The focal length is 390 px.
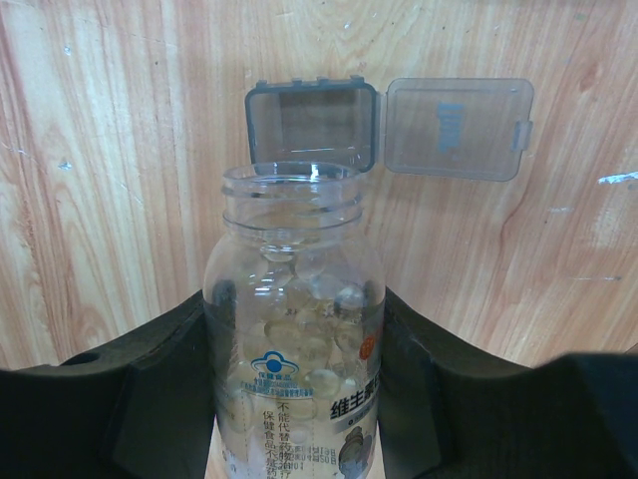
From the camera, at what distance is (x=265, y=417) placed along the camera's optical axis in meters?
0.10

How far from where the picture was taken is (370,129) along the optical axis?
0.12m

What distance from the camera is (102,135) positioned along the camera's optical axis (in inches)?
5.22

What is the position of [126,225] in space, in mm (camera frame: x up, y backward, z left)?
(5, -148, 73)

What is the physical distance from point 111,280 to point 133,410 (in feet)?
0.35

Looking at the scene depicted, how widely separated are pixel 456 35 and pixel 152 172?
11.4 cm

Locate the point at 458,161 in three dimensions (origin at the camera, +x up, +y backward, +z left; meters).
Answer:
(0.022, -0.113, -0.041)

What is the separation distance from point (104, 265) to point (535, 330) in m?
0.20

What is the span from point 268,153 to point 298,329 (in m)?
0.07

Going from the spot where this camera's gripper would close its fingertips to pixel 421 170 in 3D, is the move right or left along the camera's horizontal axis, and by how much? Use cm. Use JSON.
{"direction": "right", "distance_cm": 3.9}

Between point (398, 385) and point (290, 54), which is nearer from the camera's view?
point (398, 385)

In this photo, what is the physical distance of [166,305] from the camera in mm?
166

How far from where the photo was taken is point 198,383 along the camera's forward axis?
0.10m

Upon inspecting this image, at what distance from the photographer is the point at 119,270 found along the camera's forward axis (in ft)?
0.52

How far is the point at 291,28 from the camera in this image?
0.401ft

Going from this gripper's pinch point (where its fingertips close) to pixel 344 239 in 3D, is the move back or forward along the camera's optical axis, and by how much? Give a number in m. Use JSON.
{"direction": "back", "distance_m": 0.050}

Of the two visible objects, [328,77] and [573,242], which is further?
[573,242]

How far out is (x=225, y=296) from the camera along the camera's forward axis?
0.316 feet

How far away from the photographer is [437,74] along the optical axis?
132 mm

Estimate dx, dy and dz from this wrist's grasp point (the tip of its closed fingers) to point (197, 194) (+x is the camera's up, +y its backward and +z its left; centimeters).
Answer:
(3.6, 0.4, 3.8)

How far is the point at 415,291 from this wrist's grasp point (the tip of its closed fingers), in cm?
5.6

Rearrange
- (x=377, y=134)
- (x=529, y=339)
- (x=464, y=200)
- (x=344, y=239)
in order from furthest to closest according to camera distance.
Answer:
(x=529, y=339) → (x=464, y=200) → (x=377, y=134) → (x=344, y=239)

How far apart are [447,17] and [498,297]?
0.393 ft

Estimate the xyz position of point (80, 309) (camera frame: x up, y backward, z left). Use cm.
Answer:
(-3.1, -16.4, 10.1)

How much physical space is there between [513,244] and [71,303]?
7.47 inches

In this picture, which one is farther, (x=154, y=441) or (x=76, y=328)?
(x=76, y=328)

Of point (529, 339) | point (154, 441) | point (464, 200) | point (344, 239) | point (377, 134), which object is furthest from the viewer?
point (529, 339)
